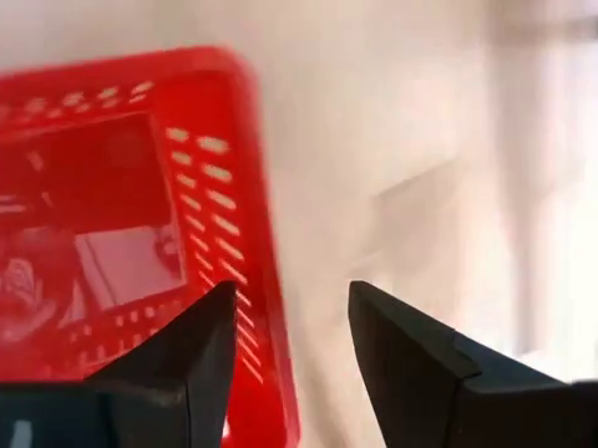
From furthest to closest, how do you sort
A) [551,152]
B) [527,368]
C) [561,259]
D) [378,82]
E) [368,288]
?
[561,259] → [551,152] → [378,82] → [368,288] → [527,368]

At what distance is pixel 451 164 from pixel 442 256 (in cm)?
4.4

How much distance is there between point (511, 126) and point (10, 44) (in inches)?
7.63

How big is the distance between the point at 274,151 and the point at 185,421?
0.10 meters

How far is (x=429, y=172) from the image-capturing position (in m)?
0.18

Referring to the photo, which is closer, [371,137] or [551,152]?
[371,137]

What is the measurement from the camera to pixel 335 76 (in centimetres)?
14.6

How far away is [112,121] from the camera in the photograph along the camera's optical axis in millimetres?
119

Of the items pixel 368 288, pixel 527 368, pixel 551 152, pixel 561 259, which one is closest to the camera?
pixel 527 368

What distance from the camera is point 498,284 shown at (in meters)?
0.22

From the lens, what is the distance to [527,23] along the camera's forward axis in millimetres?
176

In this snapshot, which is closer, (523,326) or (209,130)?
(209,130)

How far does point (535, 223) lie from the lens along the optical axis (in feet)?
0.72

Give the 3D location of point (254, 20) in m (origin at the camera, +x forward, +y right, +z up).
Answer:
(0.128, -0.014, 0.065)

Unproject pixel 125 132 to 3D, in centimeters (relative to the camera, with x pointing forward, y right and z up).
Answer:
(12.1, -5.4, 2.8)

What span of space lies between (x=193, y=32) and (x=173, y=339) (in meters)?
0.10

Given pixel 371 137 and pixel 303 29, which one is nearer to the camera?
pixel 303 29

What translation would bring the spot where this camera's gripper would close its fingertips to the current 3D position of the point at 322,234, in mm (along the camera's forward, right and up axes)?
(56, 8, 15)

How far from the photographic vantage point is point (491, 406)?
5.6 cm

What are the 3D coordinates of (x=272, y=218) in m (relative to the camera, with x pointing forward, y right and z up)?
(0.153, -0.010, 0.002)

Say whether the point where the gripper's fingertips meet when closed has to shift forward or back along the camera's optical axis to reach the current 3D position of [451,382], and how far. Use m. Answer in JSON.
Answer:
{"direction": "back", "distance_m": 0.046}

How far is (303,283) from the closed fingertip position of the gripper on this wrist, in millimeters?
59

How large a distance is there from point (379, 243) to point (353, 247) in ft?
0.04

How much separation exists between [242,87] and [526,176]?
0.15 m

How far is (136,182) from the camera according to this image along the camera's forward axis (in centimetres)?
12.7

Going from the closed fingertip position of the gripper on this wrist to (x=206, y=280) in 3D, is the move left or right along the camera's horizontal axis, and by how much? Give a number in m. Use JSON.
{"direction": "left", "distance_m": 0.035}

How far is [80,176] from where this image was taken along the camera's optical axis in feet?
0.39
